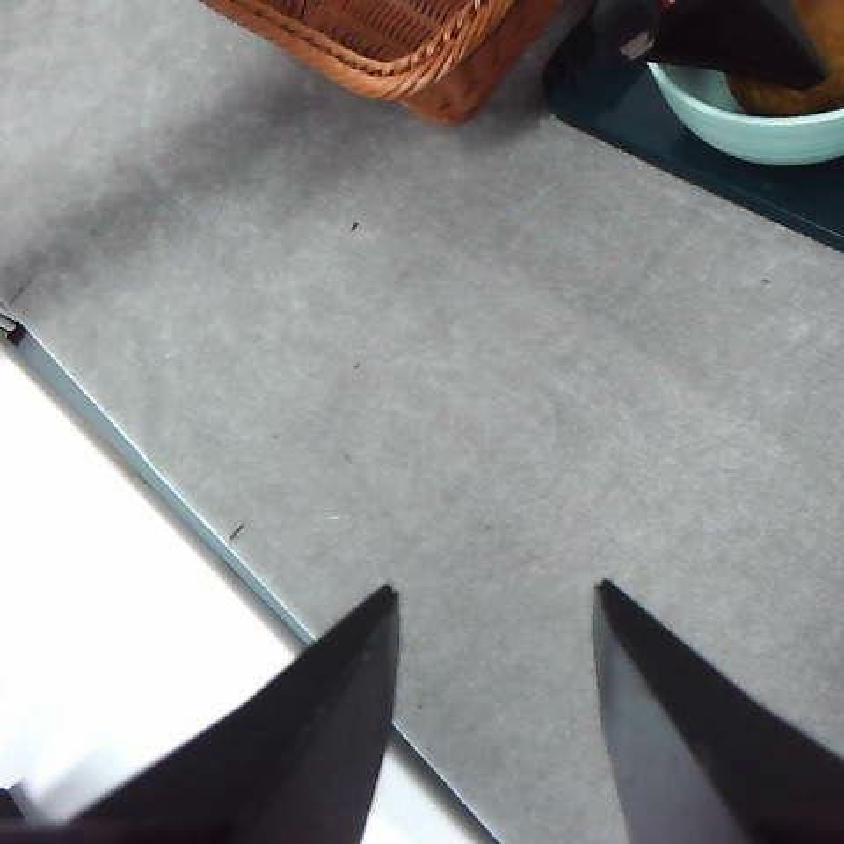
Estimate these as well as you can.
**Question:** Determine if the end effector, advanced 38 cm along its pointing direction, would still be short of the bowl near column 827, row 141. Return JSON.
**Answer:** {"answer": false}

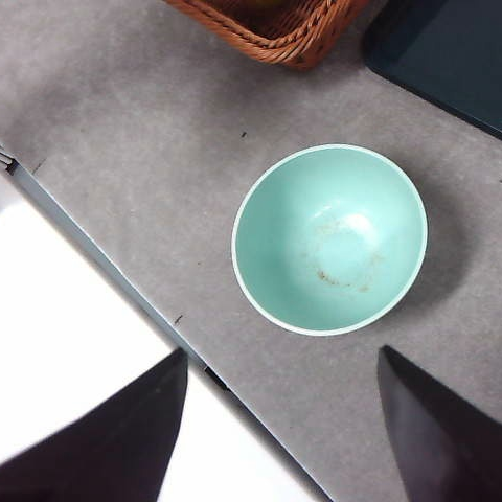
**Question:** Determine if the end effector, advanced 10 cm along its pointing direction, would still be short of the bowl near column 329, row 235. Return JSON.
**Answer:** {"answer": true}

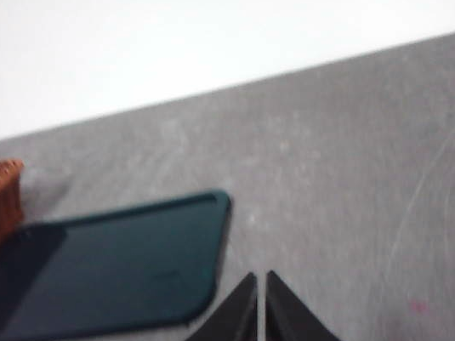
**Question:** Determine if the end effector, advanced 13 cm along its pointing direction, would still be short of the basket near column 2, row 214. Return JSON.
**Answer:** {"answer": true}

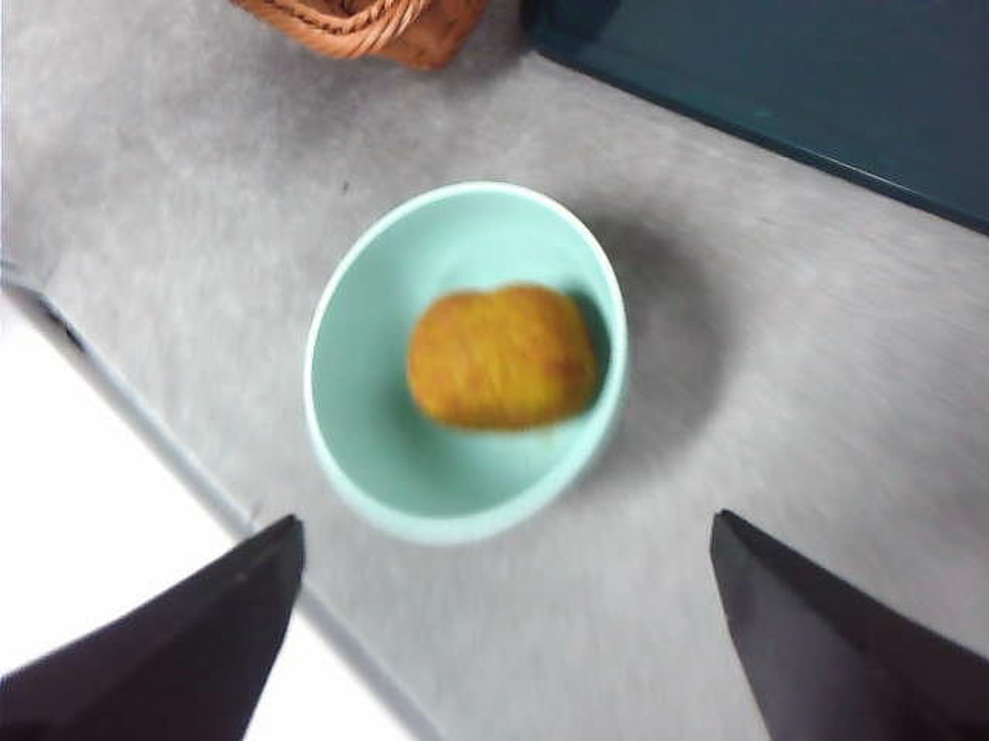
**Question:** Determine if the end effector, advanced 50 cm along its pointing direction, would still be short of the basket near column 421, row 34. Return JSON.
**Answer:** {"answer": false}

